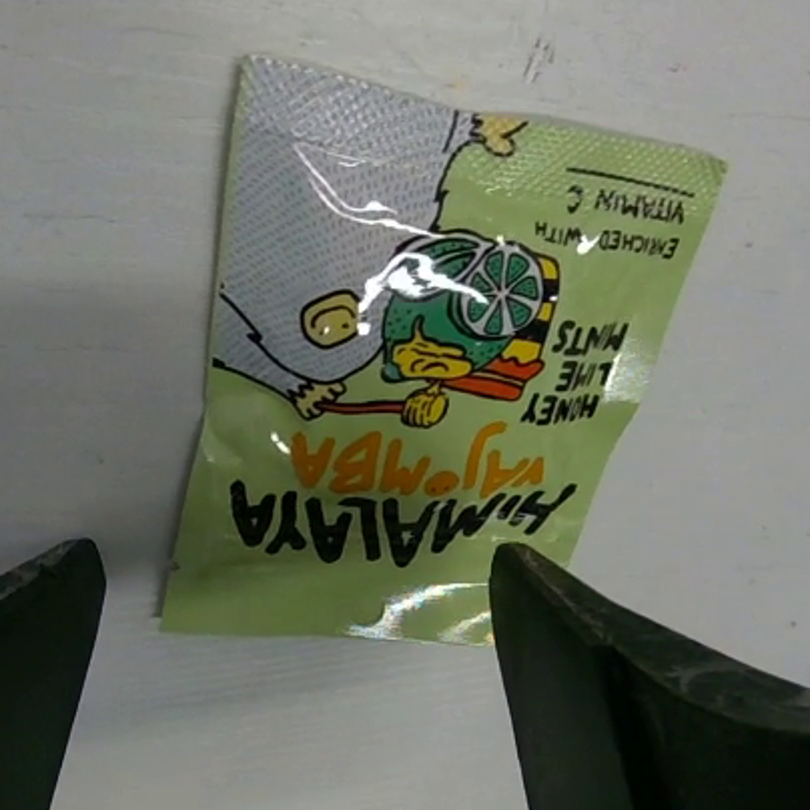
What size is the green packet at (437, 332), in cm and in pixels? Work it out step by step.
True span ≈ 10.7 cm
Edges: (372, 637), (484, 116)
Apparent span = √((484 - 372)² + (637 - 116)²) = 533 px
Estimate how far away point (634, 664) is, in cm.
8.5
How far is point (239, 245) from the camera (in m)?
0.125
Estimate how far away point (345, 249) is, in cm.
12.7
